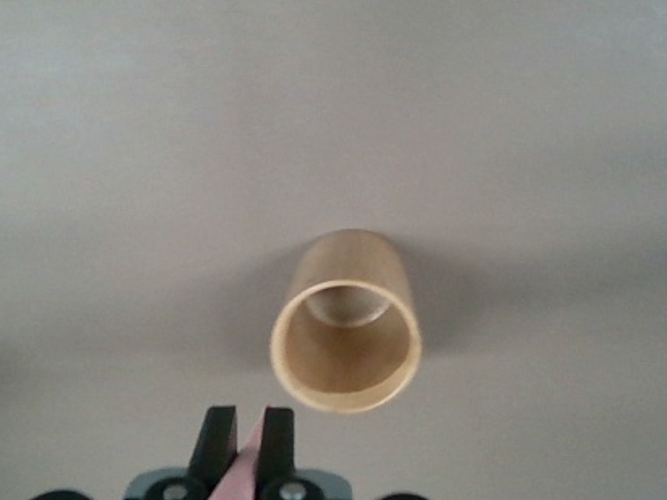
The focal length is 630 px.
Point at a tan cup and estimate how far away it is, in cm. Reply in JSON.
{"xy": [346, 333], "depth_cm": 45.3}
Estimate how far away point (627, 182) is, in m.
0.436
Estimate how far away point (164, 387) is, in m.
0.509
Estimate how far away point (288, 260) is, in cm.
47.5
